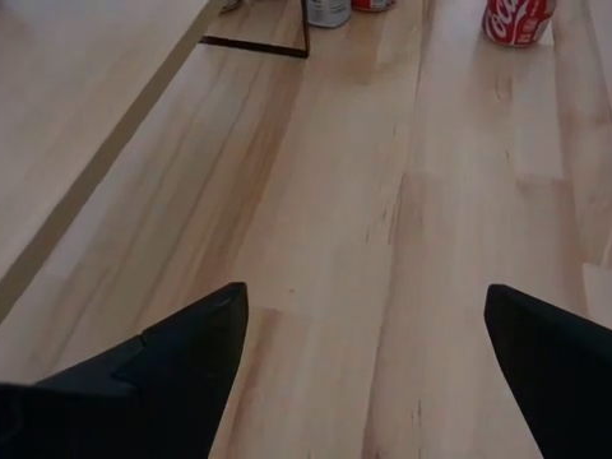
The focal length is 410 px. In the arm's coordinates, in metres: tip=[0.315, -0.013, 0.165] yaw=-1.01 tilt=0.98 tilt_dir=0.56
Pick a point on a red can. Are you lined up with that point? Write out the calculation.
Red can: at (513, 21)
Where the gripper would land if lowered vertically: (349, 431)
Error right in the picture ≈ 0.170 m
Error up in the picture ≈ 0.366 m
Picture right, in the arm's axes = (cos(yaw), sin(yaw)) = (cos(-1.01), sin(-1.01)) = (0.532, -0.847)
Picture up, in the arm's axes = (-sin(yaw), cos(yaw)) = (0.847, 0.532)
Move = error right × picture right + error up × picture up = 0.170 × (0.532, -0.847) + 0.366 × (0.847, 0.532) = (0.400, 0.051) m
Target = tip + move = (0.315, -0.013) + (0.400, 0.051) = (0.715, 0.038) m
Distance to move = √(0.400² + 0.051²) = 0.403 m
Lined up (within 0.02 m)? 0.403 ≥ 0.02, so no
